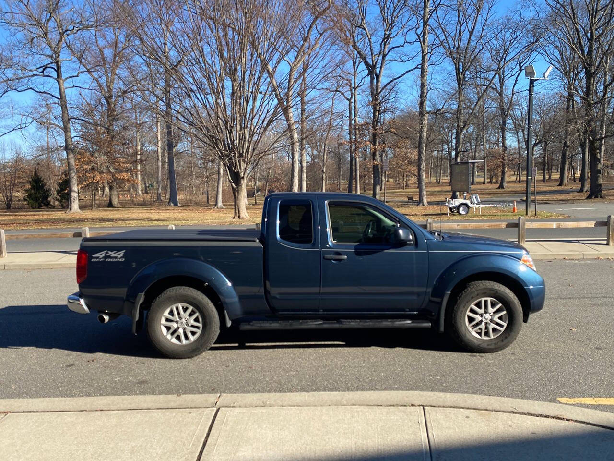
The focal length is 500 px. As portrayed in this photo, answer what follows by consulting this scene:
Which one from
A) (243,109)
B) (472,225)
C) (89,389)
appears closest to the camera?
(89,389)

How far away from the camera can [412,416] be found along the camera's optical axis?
3768mm

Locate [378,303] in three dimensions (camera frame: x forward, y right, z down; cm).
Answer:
(534, 77, 78)

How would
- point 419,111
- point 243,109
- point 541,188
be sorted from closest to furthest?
point 243,109 → point 419,111 → point 541,188

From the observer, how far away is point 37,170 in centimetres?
4278

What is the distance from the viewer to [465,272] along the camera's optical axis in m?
5.21

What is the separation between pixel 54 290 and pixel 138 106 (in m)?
13.6

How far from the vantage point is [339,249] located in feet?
17.3

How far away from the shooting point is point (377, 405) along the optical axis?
3971 millimetres

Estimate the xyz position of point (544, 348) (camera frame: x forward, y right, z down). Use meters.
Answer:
(5.51, 2.63, 1.31)

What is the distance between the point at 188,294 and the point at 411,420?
8.64 feet

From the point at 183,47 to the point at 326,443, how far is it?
1795 cm

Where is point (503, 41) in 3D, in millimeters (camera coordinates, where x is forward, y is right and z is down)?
(41469, 16368, -15768)

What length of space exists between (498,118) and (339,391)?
65.3 metres

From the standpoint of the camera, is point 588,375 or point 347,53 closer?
point 588,375

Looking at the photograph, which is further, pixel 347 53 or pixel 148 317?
pixel 347 53

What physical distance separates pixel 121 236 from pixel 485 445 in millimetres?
4200

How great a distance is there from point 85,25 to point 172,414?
31.5 metres

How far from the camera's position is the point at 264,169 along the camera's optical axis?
62094mm

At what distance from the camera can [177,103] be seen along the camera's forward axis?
65.7 feet

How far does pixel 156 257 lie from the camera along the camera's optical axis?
525cm

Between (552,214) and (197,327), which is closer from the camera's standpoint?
(197,327)

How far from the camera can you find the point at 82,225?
2403 centimetres
